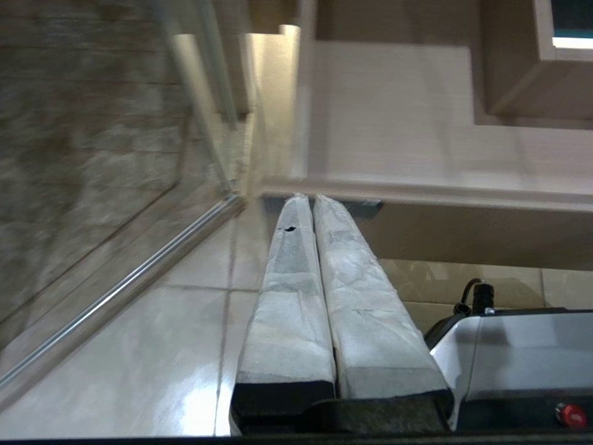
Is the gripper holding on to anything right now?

No object can be seen between its closed fingers.

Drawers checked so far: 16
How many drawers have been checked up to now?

16 drawers

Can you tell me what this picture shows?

A gripper with two long fingers wrapped in whitish material points toward pale wood-look furniture, with shiny floor tiles and a glass panel on the left and part of a grey and black machine with a red button on the right.

Roughly how far is the glossy floor tiles at pixel [126, 358] from the surface at [534, 50] in the actual scene?

75.3 cm

